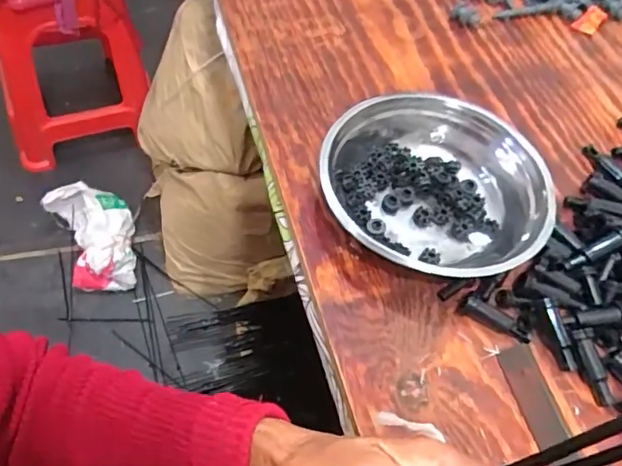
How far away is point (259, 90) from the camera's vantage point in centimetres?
67.4

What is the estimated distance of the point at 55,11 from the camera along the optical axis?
43.78 inches

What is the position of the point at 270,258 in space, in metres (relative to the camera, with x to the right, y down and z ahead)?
(-0.090, 0.056, 1.159)

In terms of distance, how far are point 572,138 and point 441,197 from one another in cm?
21.4

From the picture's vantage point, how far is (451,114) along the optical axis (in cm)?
58.8

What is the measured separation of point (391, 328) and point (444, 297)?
6.4 cm

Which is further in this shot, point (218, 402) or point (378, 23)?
point (378, 23)

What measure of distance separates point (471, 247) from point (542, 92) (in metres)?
0.28

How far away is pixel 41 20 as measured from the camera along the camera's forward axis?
1.12 m

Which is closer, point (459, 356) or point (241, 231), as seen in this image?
point (459, 356)

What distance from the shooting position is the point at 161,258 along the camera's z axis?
1.32m

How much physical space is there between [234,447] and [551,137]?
0.57 metres

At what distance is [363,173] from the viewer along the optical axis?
1.945 feet

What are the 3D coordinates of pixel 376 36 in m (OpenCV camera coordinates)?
(0.086, -0.266, 0.745)

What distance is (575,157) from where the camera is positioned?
680mm

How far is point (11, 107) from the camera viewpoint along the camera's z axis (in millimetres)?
1319

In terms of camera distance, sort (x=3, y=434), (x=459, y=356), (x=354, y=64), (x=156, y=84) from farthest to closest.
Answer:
(x=156, y=84) > (x=354, y=64) > (x=459, y=356) > (x=3, y=434)

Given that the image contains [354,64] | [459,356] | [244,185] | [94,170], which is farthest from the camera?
[94,170]

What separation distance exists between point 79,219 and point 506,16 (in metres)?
1.00

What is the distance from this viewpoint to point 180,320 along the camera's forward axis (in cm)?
124.9

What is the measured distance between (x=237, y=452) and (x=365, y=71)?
1.790 feet

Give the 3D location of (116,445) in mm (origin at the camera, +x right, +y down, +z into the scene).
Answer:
(-115, 126, 307)
